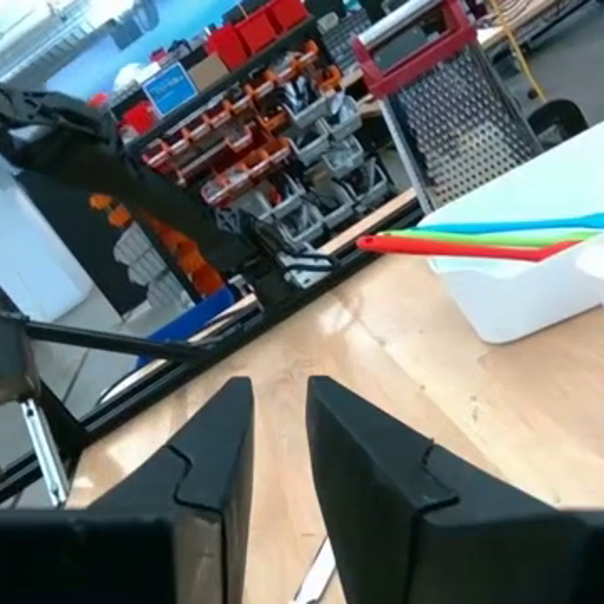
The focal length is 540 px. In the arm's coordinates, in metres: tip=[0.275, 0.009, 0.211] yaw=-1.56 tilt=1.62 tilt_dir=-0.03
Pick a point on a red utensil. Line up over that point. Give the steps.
Red utensil: pixel (386, 244)
Spot straight below the gripper: below the picture
Gap right in the picture: about 0.086 m
Gap up in the picture: about 0.362 m
Picture right, in the arm's axes = (cos(yaw), sin(yaw)) = (cos(-1.56), sin(-1.56)) = (0.011, -1.000)
Picture up, in the arm's axes = (-sin(yaw), cos(yaw)) = (1.000, 0.011)
Move = gap right * picture right + gap up * picture up = 0.086 * (0.011, -1.000) + 0.362 * (1.000, 0.011) = (0.363, -0.082) m
Target = tip + move = (0.275, 0.009) + (0.363, -0.082) = (0.638, -0.073) m
Distance to move = sqrt(0.363^2 + (-0.082)^2) = 0.372 m
Lined up before the move (within 0.02 m)? 0.372 >= 0.02, so no
